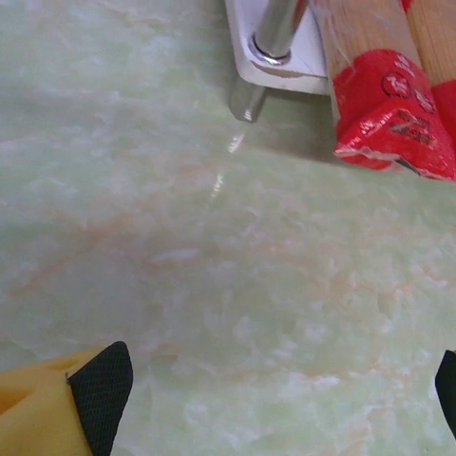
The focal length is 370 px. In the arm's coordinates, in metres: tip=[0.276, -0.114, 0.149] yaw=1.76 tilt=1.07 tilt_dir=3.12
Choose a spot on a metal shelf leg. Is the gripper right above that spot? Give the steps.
Metal shelf leg: at (275, 32)
Where the gripper would land: (195, 392)
Gap right in the picture: about 0.008 m
Gap up in the picture: about 0.200 m
Picture right, in the arm's axes = (cos(yaw), sin(yaw)) = (cos(1.76), sin(1.76)) = (-0.188, 0.982)
Picture up, in the arm's axes = (-sin(yaw), cos(yaw)) = (-0.982, -0.188)
Move = gap right * picture right + gap up * picture up = 0.008 * (-0.188, 0.982) + 0.200 * (-0.982, -0.188) = (-0.198, -0.030) m
New position = tip + move = (0.276, -0.114) + (-0.198, -0.030) = (0.078, -0.144) m
Distance to move = sqrt((-0.198)^2 + (-0.030)^2) = 0.200 m
Lined up (within 0.02 m)? 0.200 >= 0.02, so no
